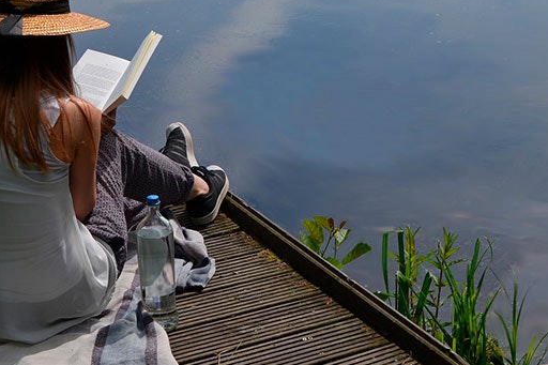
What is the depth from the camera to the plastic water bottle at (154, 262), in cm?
250.6
